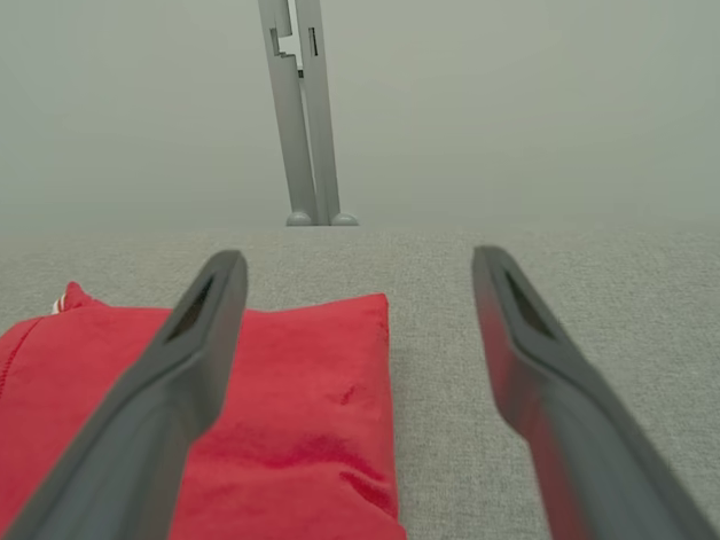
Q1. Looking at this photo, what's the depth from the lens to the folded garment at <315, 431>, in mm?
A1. 242 mm

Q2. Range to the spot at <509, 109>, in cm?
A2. 72.4 cm

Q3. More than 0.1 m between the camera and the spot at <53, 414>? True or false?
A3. True

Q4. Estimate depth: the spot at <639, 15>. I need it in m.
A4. 0.652 m

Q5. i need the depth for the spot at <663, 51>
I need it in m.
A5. 0.669 m

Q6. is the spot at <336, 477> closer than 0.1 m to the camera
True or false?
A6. False

